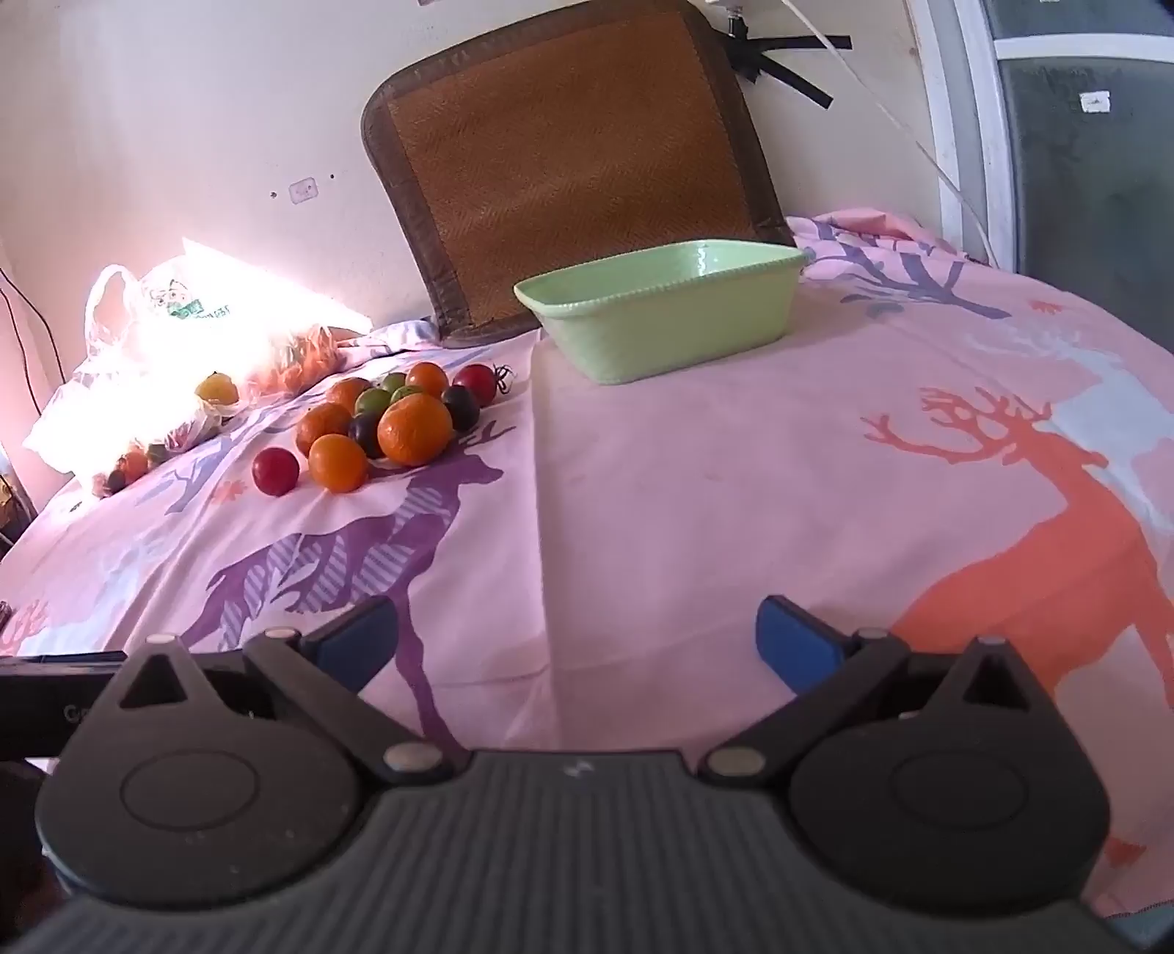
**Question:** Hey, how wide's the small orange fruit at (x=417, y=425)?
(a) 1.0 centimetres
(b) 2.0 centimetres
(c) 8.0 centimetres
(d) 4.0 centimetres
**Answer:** (d) 4.0 centimetres

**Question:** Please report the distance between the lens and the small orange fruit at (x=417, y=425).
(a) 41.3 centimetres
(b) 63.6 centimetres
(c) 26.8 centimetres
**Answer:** (c) 26.8 centimetres

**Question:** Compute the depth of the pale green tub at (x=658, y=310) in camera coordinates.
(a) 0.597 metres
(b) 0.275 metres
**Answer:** (b) 0.275 metres

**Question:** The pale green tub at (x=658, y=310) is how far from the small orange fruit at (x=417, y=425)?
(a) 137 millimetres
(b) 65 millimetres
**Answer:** (a) 137 millimetres

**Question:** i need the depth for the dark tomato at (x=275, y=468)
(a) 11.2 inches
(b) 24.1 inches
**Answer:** (a) 11.2 inches

